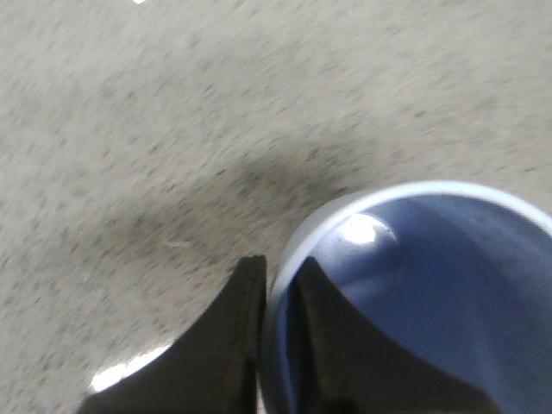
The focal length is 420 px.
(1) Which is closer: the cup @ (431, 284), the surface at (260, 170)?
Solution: cup @ (431, 284)
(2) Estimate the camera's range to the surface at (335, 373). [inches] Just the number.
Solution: 2.6
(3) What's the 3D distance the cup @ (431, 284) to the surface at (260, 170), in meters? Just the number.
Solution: 0.097
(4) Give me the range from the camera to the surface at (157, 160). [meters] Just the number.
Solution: 0.208
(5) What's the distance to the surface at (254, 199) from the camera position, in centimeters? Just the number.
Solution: 21.3
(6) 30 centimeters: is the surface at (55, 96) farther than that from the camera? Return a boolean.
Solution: false
